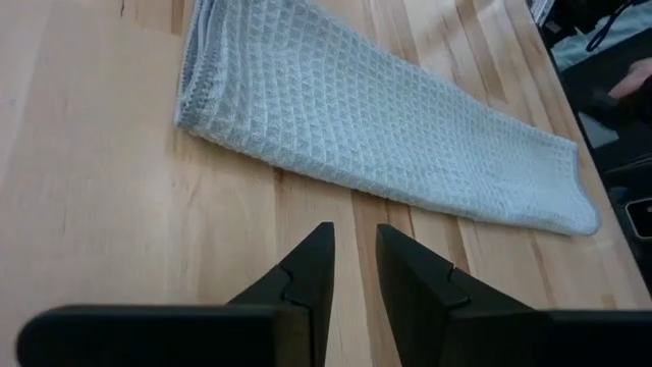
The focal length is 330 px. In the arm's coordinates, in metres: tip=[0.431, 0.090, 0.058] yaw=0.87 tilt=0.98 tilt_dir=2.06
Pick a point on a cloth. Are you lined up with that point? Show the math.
Cloth: at (297, 96)
Going straight down, the gripper lands at: (300, 277)
Gap right in the picture ≈ -0.014 m
Gap up in the picture ≈ 0.086 m
Picture right, in the arm's axes = (cos(yaw), sin(yaw)) = (cos(0.87), sin(0.87)) = (0.645, 0.764)
Picture up, in the arm's axes = (-sin(yaw), cos(yaw)) = (-0.764, 0.645)
Move = gap right * picture right + gap up * picture up = -0.014 * (0.645, 0.764) + 0.086 * (-0.764, 0.645) = (-0.075, 0.045) m
New position = tip + move = (0.431, 0.090) + (-0.075, 0.045) = (0.356, 0.135) m
Distance to move = sqrt((-0.075)^2 + 0.045^2) = 0.087 m
Lined up (within 0.02 m)? 0.087 >= 0.02, so no
